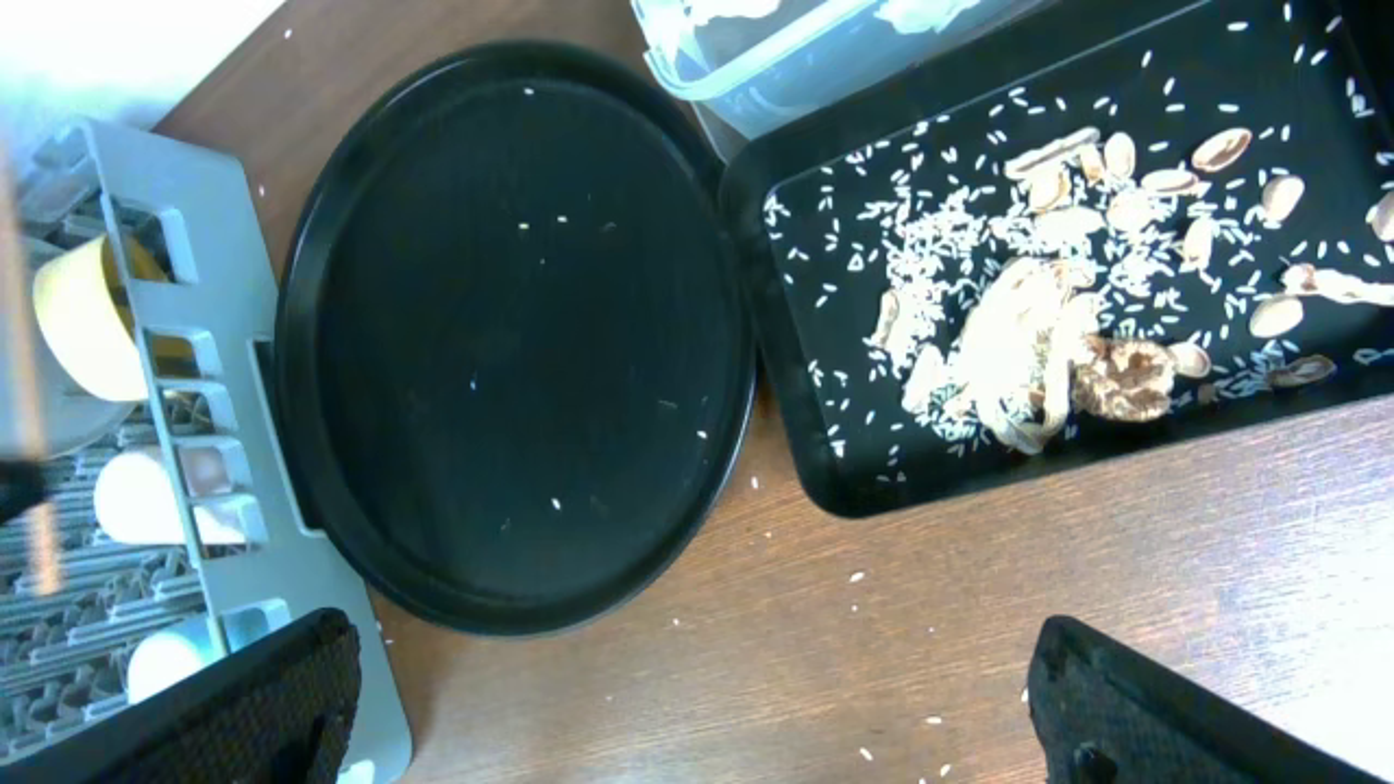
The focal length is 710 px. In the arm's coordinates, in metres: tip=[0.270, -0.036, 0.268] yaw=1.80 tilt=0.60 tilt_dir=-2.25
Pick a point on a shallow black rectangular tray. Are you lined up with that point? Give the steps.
Shallow black rectangular tray: pixel (1072, 53)
Spot straight below the gripper: (911, 481)
Offset right in the image ≈ 0.072 m
Offset up in the image ≈ 0.198 m
Image right, in the arm's axes = (cos(yaw), sin(yaw)) = (cos(1.80), sin(1.80)) = (-0.227, 0.974)
Image up, in the arm's axes = (-sin(yaw), cos(yaw)) = (-0.974, -0.227)
Move = offset right × image right + offset up × image up = 0.072 × (-0.227, 0.974) + 0.198 × (-0.974, -0.227) = (-0.209, 0.025) m
New position = tip + move = (0.270, -0.036) + (-0.209, 0.025) = (0.061, -0.011) m
Length of the move = √((-0.209)² + 0.025²) = 0.210 m
Lined up (within 0.02 m)? 0.210 ≥ 0.02, so no
